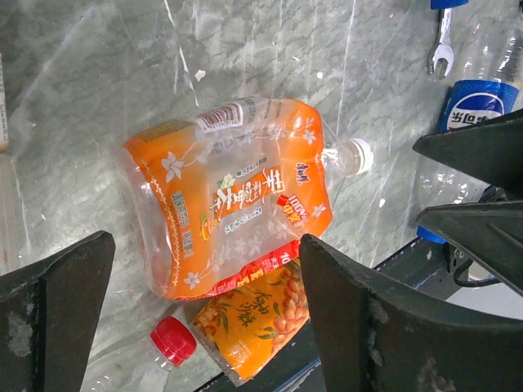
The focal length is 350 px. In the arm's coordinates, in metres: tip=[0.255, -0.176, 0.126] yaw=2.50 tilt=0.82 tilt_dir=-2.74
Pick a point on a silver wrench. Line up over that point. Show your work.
Silver wrench: at (440, 55)
Going straight down, the gripper lands at: (167, 215)
Error right in the picture: about 0.314 m
Error up in the picture: about 0.122 m
Picture right, in the arm's axes = (cos(yaw), sin(yaw)) = (cos(2.50), sin(2.50)) = (-0.801, 0.598)
Picture up, in the arm's axes = (-sin(yaw), cos(yaw)) = (-0.598, -0.801)
Move = error right * picture right + error up * picture up = 0.314 * (-0.801, 0.598) + 0.122 * (-0.598, -0.801) = (-0.324, 0.090) m
New position = tip + move = (0.255, -0.176) + (-0.324, 0.090) = (-0.069, -0.086) m
Distance to move = sqrt((-0.324)^2 + 0.090^2) = 0.336 m
Lined up before the move (within 0.02 m)? 0.336 >= 0.02, so no
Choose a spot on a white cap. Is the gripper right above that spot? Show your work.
White cap: at (364, 147)
Going straight down, the gripper lands at: (167, 215)
Error right in the picture: about 0.212 m
Error up in the picture: about 0.030 m
Picture right, in the arm's axes = (cos(yaw), sin(yaw)) = (cos(2.50), sin(2.50)) = (-0.801, 0.598)
Picture up, in the arm's axes = (-sin(yaw), cos(yaw)) = (-0.598, -0.801)
Move = error right * picture right + error up * picture up = 0.212 * (-0.801, 0.598) + 0.030 * (-0.598, -0.801) = (-0.188, 0.103) m
New position = tip + move = (0.255, -0.176) + (-0.188, 0.103) = (0.067, -0.073) m
Distance to move = sqrt((-0.188)^2 + 0.103^2) = 0.214 m
Lined up (within 0.02 m)? 0.214 >= 0.02, so no
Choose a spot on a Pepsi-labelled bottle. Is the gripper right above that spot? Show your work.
Pepsi-labelled bottle: at (501, 49)
Going straight down, the gripper lands at: (167, 215)
Error right in the picture: about 0.351 m
Error up in the picture: about 0.125 m
Picture right, in the arm's axes = (cos(yaw), sin(yaw)) = (cos(2.50), sin(2.50)) = (-0.801, 0.598)
Picture up, in the arm's axes = (-sin(yaw), cos(yaw)) = (-0.598, -0.801)
Move = error right * picture right + error up * picture up = 0.351 * (-0.801, 0.598) + 0.125 * (-0.598, -0.801) = (-0.356, 0.110) m
New position = tip + move = (0.255, -0.176) + (-0.356, 0.110) = (-0.101, -0.066) m
Distance to move = sqrt((-0.356)^2 + 0.110^2) = 0.373 m
Lined up (within 0.02 m)? 0.373 >= 0.02, so no
